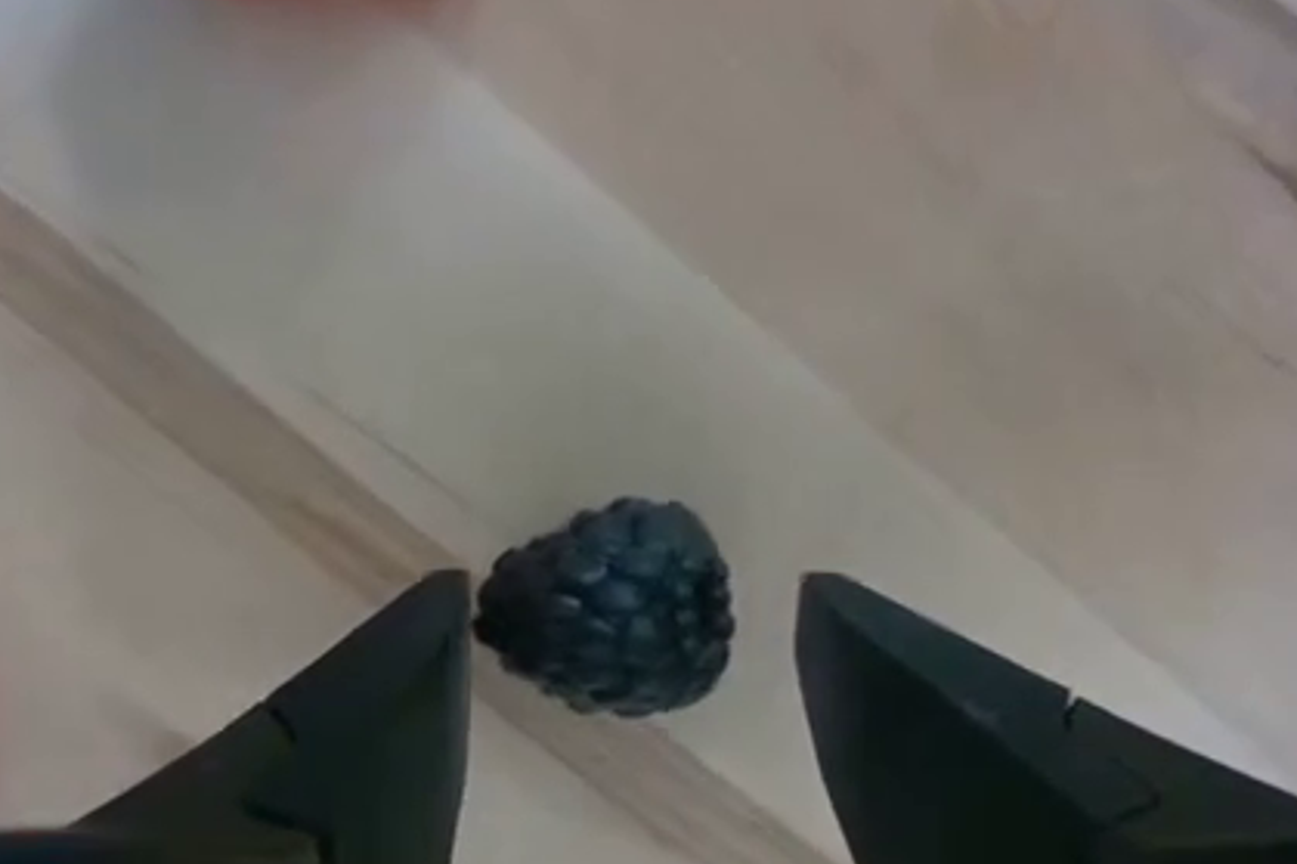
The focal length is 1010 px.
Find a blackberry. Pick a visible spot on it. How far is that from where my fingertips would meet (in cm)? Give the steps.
Where the fingertips would meet: pixel (660, 621), depth ~ 10.9 cm
Blackberry: pixel (608, 608), depth ~ 11.4 cm
Forward = object depth - fingertip depth = 11.4 - 10.9 = 0.5 cm
Right of the fingertips ~ -0.5 cm
Down from the fingertips ~ -0.1 cm
Total distance = sqrt(forward**2 + right**2 + down**2) = sqrt(0.5**2 + (-0.5)**2 + (-0.1)**2) = 0.7 cm
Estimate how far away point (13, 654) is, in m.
0.142
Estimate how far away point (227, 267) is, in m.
0.125
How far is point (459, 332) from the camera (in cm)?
12.6
